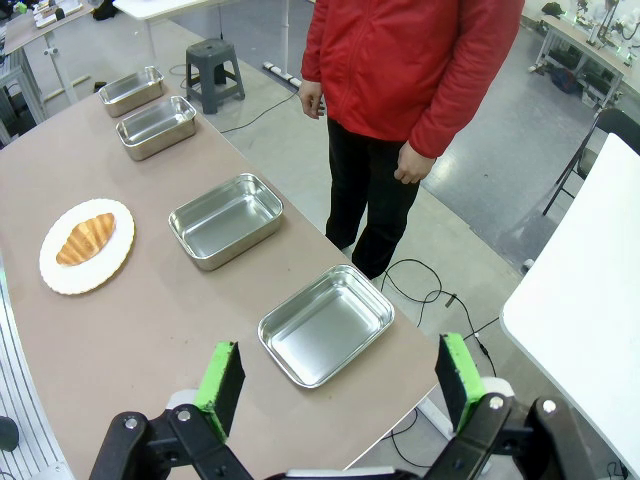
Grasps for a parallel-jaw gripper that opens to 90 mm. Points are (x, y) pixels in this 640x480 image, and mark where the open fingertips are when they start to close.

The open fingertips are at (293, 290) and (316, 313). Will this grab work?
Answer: Yes

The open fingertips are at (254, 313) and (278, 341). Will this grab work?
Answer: No

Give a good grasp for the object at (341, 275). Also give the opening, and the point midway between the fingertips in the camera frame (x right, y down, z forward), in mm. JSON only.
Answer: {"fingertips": [[298, 282], [320, 314]], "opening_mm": 65, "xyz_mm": [-18, 81, 570]}

